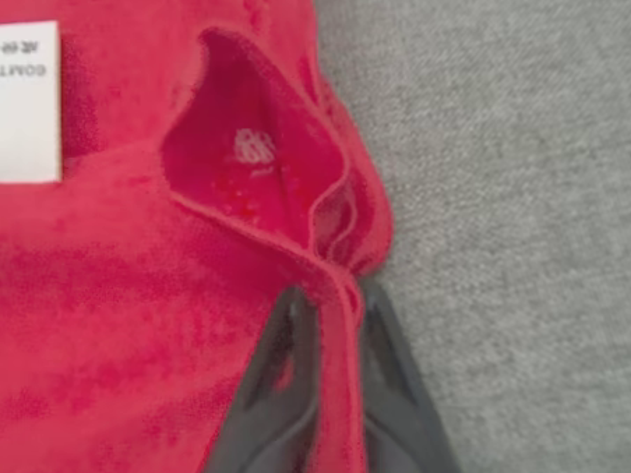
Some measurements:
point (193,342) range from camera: 97 millimetres
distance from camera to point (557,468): 82 millimetres
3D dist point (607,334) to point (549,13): 57 millimetres
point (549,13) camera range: 116 millimetres
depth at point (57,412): 95 millimetres
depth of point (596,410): 84 millimetres
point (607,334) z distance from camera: 88 millimetres
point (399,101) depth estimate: 114 millimetres
